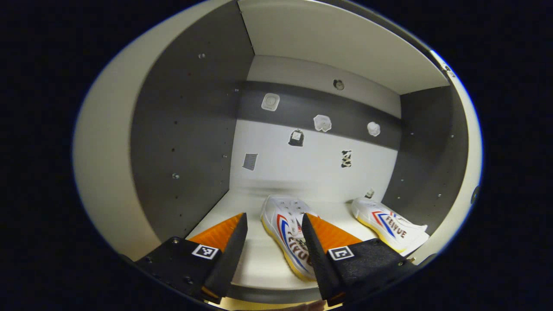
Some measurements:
Prompt: Where in the image do you see the white shelf, and how far from the camera (in cm)? Answer in JSON.
Response: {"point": [242, 202], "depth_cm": 28.9}

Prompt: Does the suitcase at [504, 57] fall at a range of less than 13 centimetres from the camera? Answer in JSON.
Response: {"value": null}

Prompt: What depth does the camera see the surface at [269, 81] at? Use cm. Answer in JSON.
Response: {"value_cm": 28.4}

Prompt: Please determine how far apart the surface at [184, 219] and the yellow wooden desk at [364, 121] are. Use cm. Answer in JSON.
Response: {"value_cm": null}

